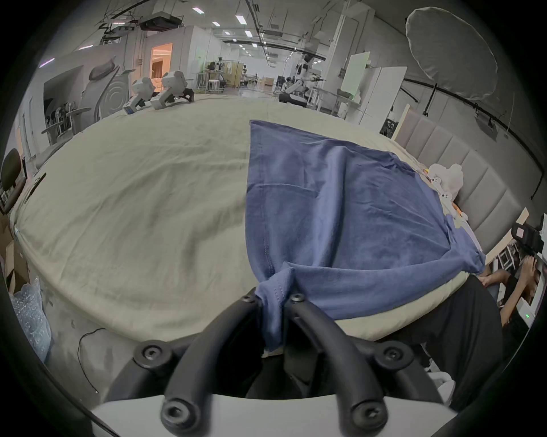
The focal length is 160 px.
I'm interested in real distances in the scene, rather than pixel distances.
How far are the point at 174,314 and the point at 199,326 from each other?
0.021 metres

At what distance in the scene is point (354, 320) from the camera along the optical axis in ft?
0.355

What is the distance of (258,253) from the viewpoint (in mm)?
135

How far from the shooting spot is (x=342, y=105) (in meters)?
3.494

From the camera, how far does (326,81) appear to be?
374.0 cm

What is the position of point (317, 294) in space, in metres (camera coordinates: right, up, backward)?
(0.034, -0.058, -0.112)

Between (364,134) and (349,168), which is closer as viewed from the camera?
(349,168)

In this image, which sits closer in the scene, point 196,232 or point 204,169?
point 196,232

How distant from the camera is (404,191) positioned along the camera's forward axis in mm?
316

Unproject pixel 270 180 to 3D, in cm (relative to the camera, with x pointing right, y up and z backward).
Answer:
(-0.4, 5.0, -20.8)

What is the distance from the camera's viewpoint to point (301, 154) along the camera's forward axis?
11.24 inches

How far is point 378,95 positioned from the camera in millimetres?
2056

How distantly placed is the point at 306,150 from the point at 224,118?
258 millimetres

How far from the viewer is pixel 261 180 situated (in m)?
0.204

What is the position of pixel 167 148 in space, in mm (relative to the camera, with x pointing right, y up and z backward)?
(-187, 123, -225)

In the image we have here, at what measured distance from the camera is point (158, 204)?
5.70 inches

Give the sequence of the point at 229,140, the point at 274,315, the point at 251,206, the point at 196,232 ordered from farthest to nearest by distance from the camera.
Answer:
the point at 229,140, the point at 251,206, the point at 196,232, the point at 274,315

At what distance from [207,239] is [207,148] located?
0.609 feet

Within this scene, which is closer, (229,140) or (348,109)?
(229,140)

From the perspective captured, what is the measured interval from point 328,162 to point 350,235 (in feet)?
0.548

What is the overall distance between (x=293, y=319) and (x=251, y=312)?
0.82 inches

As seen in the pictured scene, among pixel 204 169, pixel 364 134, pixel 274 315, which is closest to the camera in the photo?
pixel 274 315

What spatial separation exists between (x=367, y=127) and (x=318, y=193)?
3447mm
